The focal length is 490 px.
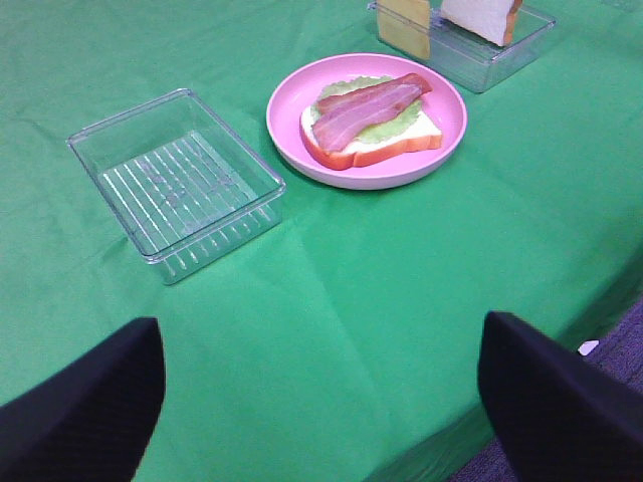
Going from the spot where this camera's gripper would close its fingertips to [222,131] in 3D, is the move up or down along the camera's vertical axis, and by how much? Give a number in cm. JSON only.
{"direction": "up", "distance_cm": 12.0}

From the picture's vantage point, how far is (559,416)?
87 millimetres

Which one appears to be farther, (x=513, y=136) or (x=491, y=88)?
(x=491, y=88)

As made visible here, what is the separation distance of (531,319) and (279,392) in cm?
20.6

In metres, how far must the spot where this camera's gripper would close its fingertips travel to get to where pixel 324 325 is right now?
0.281

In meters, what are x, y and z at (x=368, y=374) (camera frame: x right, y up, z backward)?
(0.036, -0.115, -0.369)

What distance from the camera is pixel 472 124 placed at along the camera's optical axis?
0.555 meters

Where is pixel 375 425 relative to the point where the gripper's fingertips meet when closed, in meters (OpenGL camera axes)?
(0.039, -0.111, -0.225)

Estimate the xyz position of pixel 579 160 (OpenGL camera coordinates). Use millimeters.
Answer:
(266, 60, -512)

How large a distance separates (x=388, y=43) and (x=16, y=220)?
1.592 ft

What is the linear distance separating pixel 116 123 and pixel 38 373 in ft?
0.812

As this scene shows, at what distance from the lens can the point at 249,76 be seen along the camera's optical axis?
0.628 m

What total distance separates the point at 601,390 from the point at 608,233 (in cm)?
42.5

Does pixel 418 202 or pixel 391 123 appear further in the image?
pixel 391 123

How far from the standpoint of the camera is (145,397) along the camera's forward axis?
10.8 cm

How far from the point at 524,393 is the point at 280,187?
13.59 inches

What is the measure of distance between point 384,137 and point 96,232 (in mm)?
294

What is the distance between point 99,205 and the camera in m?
0.489

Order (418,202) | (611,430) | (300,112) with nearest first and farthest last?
(611,430) < (418,202) < (300,112)

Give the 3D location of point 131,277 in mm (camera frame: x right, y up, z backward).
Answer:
(-163, -51, -431)

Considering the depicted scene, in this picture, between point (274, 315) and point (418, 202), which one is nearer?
point (274, 315)

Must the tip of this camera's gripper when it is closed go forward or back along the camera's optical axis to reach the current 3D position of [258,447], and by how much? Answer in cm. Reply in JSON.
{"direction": "forward", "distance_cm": 21.7}

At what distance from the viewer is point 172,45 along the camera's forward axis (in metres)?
0.681

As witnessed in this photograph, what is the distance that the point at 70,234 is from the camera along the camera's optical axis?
1.527 ft

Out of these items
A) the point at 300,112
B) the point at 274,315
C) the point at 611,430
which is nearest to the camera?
the point at 611,430

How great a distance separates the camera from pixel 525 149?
0.524 meters

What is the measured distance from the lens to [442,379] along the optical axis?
366mm
